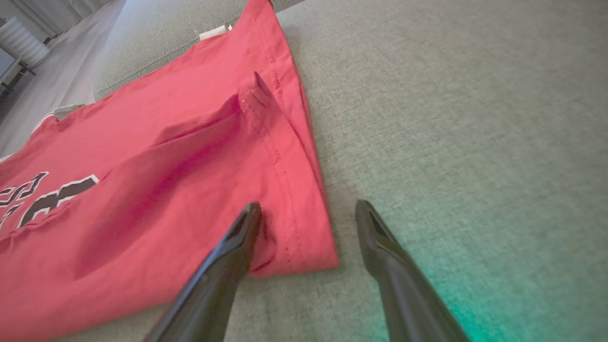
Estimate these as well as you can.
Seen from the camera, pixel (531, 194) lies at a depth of 8.4 cm.
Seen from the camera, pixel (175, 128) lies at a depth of 11.7 cm.
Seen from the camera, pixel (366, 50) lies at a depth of 14.7 cm.
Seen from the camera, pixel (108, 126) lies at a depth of 19.1 cm.
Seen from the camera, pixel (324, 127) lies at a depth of 12.4 cm.
